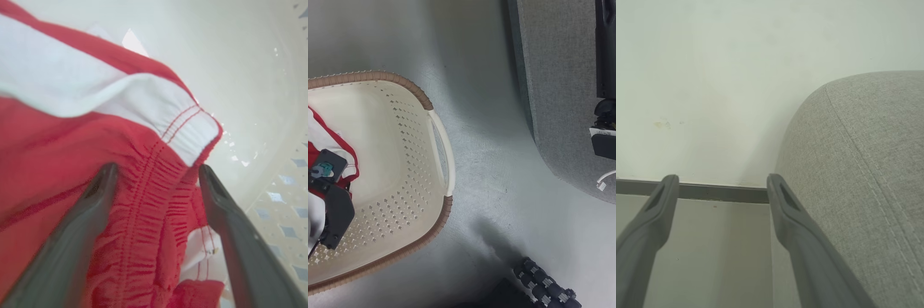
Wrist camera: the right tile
The point at <713, 52> and the point at <883, 207>: which is further from the camera?
the point at <713, 52>
The point at <823, 254> and the pale wall at <667, 62>: which is further from the camera?
the pale wall at <667, 62>
The point at <710, 92> and the point at <750, 161>: which is further from the camera?
the point at <750, 161>
What distance is there between the pale wall at <667, 62> and the point at <710, 92>? No need to be exact.
about 8 centimeters
